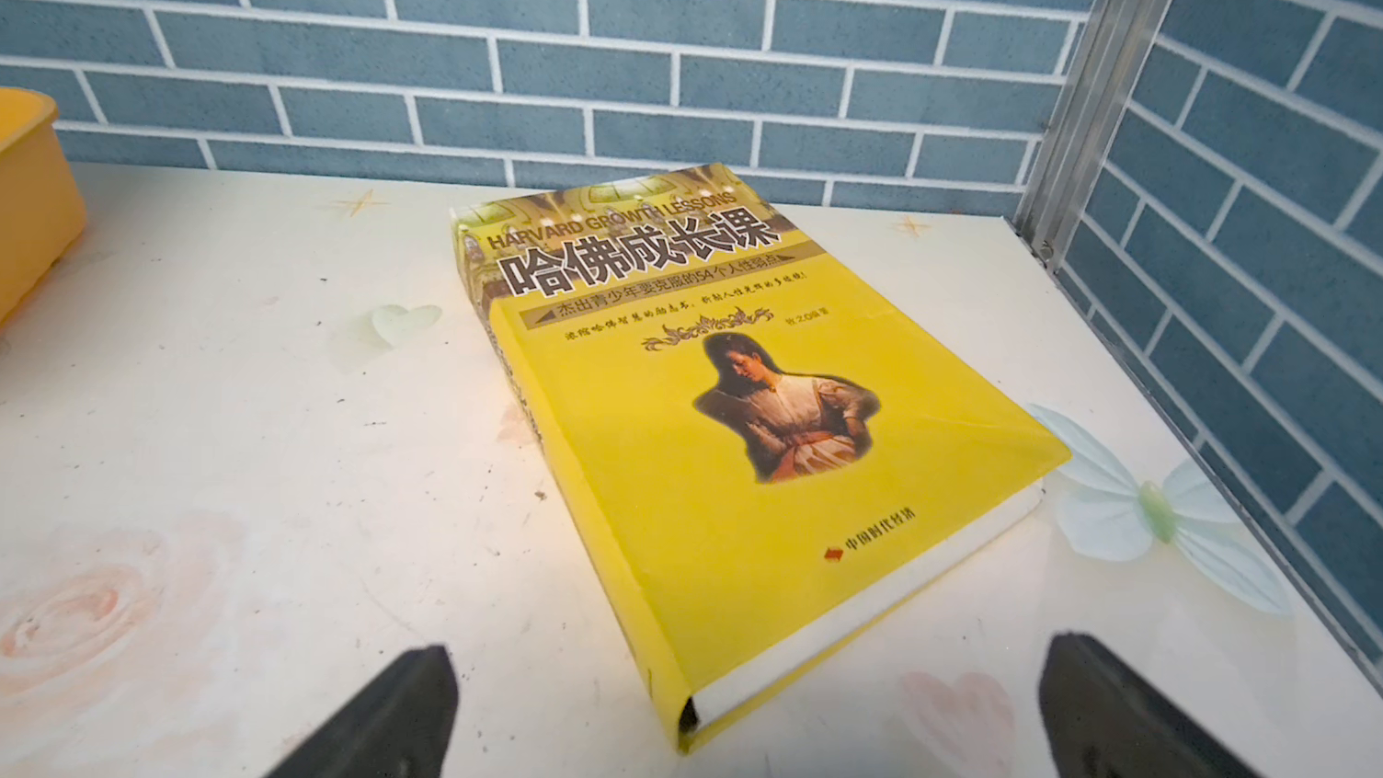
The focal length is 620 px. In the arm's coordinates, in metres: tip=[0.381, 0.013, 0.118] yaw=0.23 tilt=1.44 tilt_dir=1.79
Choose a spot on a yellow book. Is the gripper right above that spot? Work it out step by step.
Yellow book: pixel (747, 406)
Going straight down, the gripper lands: below the picture
Gap right in the picture ≈ 0.010 m
Gap up in the picture ≈ 0.132 m
Picture right, in the arm's axes = (cos(yaw), sin(yaw)) = (cos(0.23), sin(0.23)) = (0.974, 0.228)
Picture up, in the arm's axes = (-sin(yaw), cos(yaw)) = (-0.228, 0.974)
Move = gap right × picture right + gap up × picture up = 0.010 × (0.974, 0.228) + 0.132 × (-0.228, 0.974) = (-0.020, 0.131) m
New position = tip + move = (0.381, 0.013) + (-0.020, 0.131) = (0.361, 0.144) m
Length of the move = √((-0.020)² + 0.131²) = 0.133 m
Lined up (within 0.02 m)? 0.133 ≥ 0.02, so no
